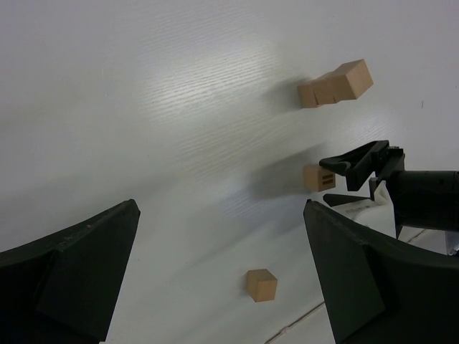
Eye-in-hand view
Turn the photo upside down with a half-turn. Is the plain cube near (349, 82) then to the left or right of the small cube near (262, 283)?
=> left
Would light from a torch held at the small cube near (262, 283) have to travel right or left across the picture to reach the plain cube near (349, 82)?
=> right
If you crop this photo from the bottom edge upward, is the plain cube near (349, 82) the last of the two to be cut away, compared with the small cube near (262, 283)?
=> yes
